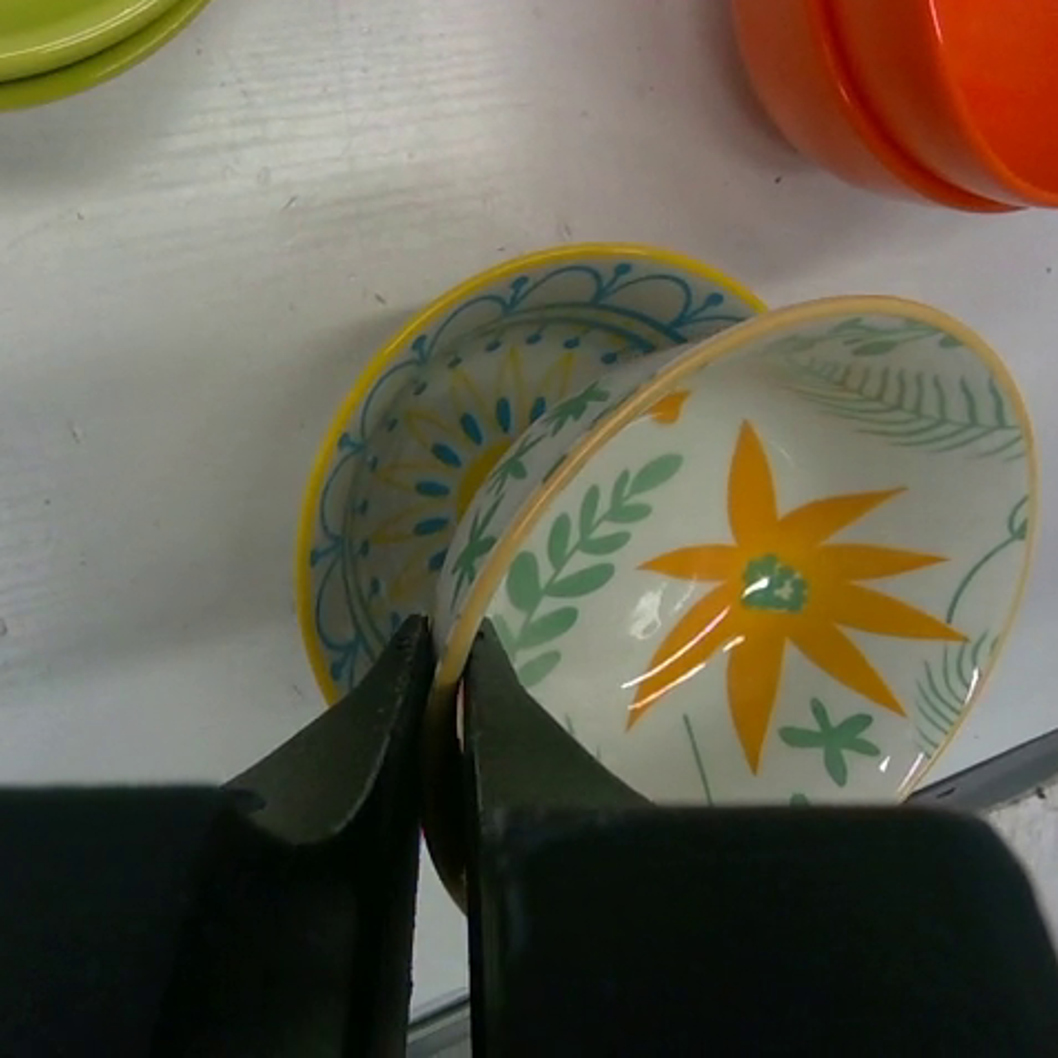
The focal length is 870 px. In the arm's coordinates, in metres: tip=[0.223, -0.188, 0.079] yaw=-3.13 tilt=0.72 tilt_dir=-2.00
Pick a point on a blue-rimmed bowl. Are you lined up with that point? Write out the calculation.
Blue-rimmed bowl: pixel (515, 338)
Spot straight below the gripper: (376, 605)
Offset right in the picture ≈ 0.032 m
Offset up in the picture ≈ 0.057 m
Picture right, in the arm's axes = (cos(yaw), sin(yaw)) = (cos(-3.13), sin(-3.13)) = (-1.000, -0.012)
Picture up, in the arm's axes = (-sin(yaw), cos(yaw)) = (0.012, -1.000)
Move = offset right × picture right + offset up × picture up = 0.032 × (-1.000, -0.012) + 0.057 × (0.012, -1.000) = (-0.031, -0.057) m
New position = tip + move = (0.223, -0.188) + (-0.031, -0.057) = (0.192, -0.245) m
Distance to move = √((-0.031)² + (-0.057)²) = 0.065 m
Lined up (within 0.02 m)? 0.065 ≥ 0.02, so no
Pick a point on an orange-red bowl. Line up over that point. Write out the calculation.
Orange-red bowl: pixel (1034, 98)
Spot straight below the gripper: (376, 605)
Offset right in the picture ≈ 0.149 m
Offset up in the picture ≈ 0.112 m
Picture right, in the arm's axes = (cos(yaw), sin(yaw)) = (cos(-3.13), sin(-3.13)) = (-1.000, -0.012)
Picture up, in the arm's axes = (-sin(yaw), cos(yaw)) = (0.012, -1.000)
Move = offset right × picture right + offset up × picture up = 0.149 × (-1.000, -0.012) + 0.112 × (0.012, -1.000) = (-0.148, -0.114) m
New position = tip + move = (0.223, -0.188) + (-0.148, -0.114) = (0.075, -0.302) m
Distance to move = √((-0.148)² + (-0.114)²) = 0.187 m
Lined up before moving (within 0.02 m)? 0.187 ≥ 0.02, so no
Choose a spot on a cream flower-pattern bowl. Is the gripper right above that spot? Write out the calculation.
Cream flower-pattern bowl: pixel (744, 560)
Spot straight below the gripper: (376, 605)
Offset right in the picture ≈ 0.072 m
Offset up in the picture ≈ 0.011 m
Picture right, in the arm's axes = (cos(yaw), sin(yaw)) = (cos(-3.13), sin(-3.13)) = (-1.000, -0.012)
Picture up, in the arm's axes = (-sin(yaw), cos(yaw)) = (0.012, -1.000)
Move = offset right × picture right + offset up × picture up = 0.072 × (-1.000, -0.012) + 0.011 × (0.012, -1.000) = (-0.072, -0.012) m
New position = tip + move = (0.223, -0.188) + (-0.072, -0.012) = (0.151, -0.200) m
Distance to move = √((-0.072)² + (-0.012)²) = 0.073 m
Lined up (within 0.02 m)? 0.073 ≥ 0.02, so no
